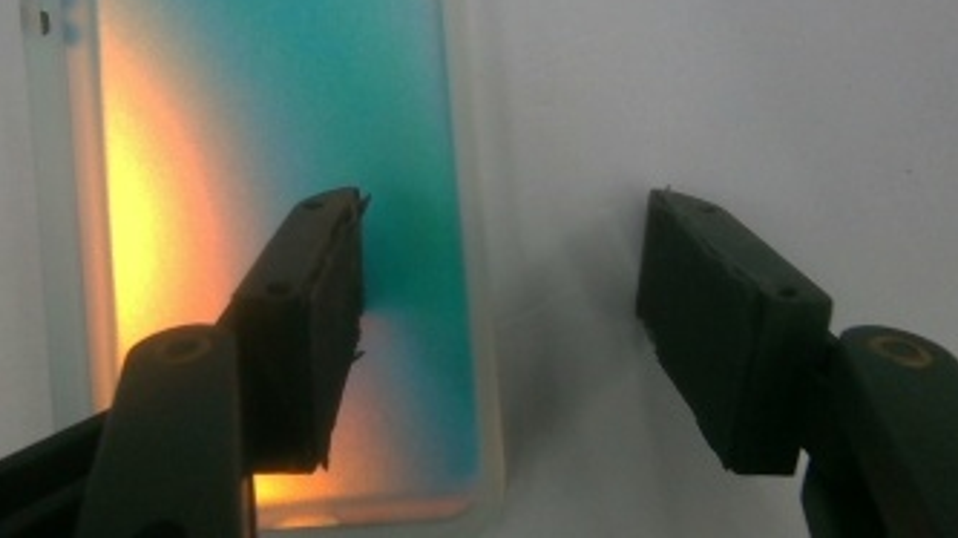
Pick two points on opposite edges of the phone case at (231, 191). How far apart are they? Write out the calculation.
True size ≈ 8.1 cm
Edge pixels: (40, 206), (467, 173)
Size in pixels = √((467 − 40)² + (206 − 173)²) = 428 px
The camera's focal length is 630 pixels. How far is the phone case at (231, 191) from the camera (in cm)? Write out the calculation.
Depth = focal length × true size / size in pixels = 630 × 8.1 / 428 = 11.9 cm
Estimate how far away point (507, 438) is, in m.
0.113
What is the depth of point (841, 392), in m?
0.062
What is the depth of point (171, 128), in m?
0.116
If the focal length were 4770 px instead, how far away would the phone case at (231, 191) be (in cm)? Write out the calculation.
Depth = focal length × true size / size in pixels = 4770 × 8.1 / 428 = 90.3 cm
